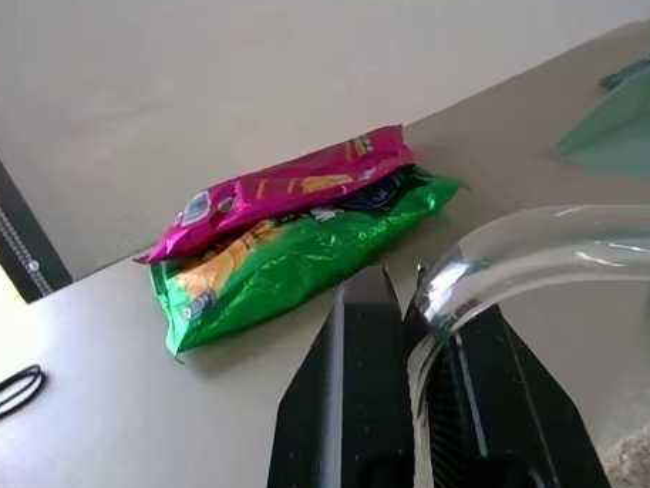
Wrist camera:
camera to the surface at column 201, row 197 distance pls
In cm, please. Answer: It's roughly 40.6 cm from the lens.
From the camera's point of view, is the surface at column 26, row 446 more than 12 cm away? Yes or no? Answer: yes
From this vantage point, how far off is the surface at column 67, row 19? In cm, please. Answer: The camera is 50.9 cm from the surface at column 67, row 19.
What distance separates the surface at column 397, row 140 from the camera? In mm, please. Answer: The surface at column 397, row 140 sits about 413 mm away.
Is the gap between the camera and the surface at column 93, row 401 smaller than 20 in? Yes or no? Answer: yes
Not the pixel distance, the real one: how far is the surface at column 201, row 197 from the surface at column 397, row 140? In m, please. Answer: 0.149 m
